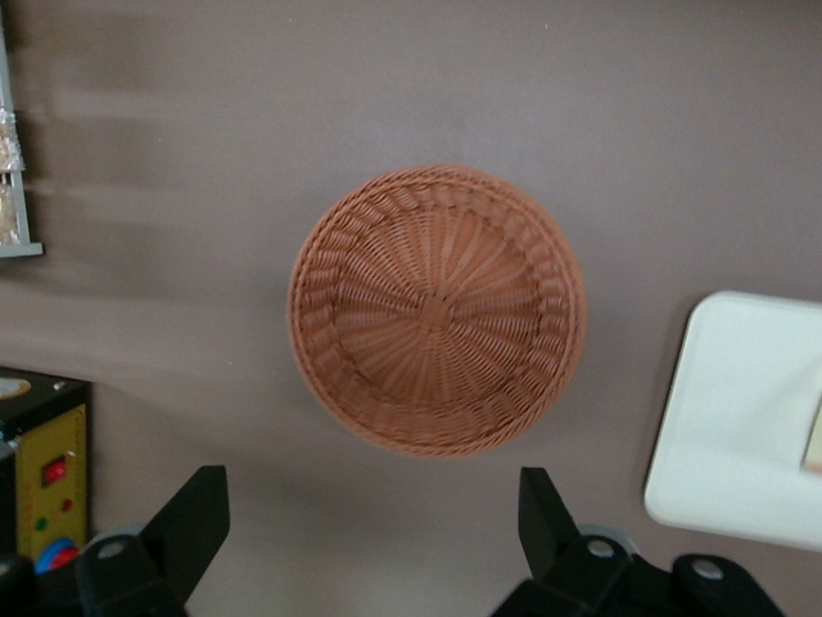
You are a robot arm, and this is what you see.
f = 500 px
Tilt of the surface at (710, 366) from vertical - 90°
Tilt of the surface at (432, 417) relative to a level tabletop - 49°
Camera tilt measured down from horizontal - 78°
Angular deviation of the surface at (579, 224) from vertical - 90°
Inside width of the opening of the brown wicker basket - 28 cm
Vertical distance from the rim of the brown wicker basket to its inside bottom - 5 cm
